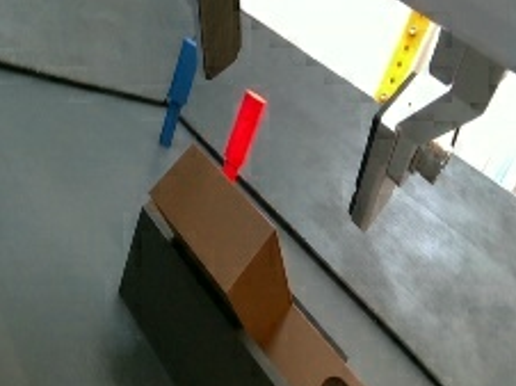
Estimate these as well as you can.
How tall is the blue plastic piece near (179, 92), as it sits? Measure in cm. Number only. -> 9.5
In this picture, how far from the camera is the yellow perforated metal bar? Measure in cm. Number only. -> 51.1
